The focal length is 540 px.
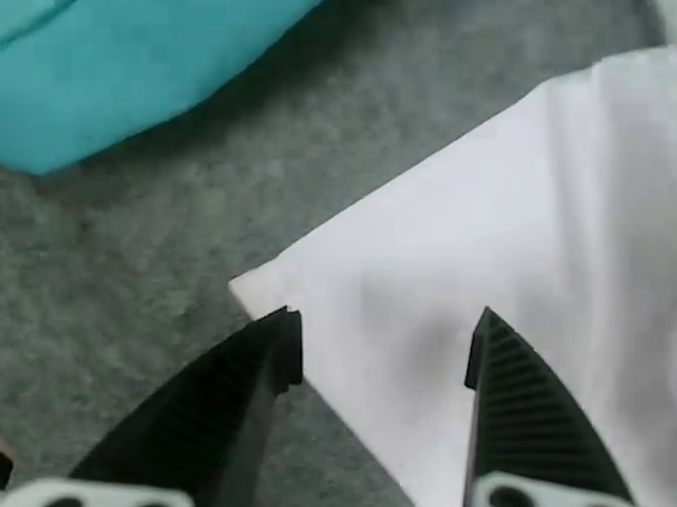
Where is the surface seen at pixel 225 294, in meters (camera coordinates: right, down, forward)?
(-0.033, 0.012, 0.157)

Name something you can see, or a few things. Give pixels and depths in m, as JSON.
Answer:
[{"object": "white shirt", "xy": [534, 269], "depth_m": 0.151}]

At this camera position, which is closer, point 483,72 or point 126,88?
point 126,88

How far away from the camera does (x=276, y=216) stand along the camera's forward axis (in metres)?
0.147

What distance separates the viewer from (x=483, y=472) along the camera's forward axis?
0.264 ft

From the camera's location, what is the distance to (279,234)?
14.9cm

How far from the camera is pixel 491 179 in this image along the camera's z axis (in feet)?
0.462

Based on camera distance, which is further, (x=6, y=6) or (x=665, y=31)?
(x=665, y=31)

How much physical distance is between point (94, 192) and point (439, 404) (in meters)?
0.119

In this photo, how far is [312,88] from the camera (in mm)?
132

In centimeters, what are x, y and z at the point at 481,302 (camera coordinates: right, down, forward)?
(4.1, 1.4, 15.6)

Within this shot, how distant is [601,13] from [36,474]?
0.219m

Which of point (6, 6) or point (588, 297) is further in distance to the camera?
point (588, 297)

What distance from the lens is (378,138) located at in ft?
0.450

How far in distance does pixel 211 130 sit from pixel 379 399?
0.316ft

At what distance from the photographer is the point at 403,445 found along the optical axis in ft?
0.593

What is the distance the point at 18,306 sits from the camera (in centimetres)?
16.0

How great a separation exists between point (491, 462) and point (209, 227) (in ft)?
0.314
